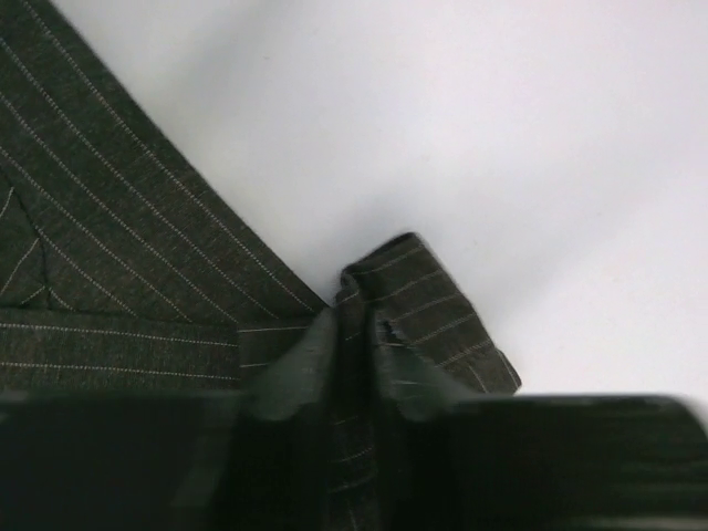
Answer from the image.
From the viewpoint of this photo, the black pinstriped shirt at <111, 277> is 13.1 cm away.
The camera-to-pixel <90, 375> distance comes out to 13.4 cm.
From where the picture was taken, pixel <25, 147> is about 12.0 cm away.
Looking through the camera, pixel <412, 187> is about 13.4 cm away.
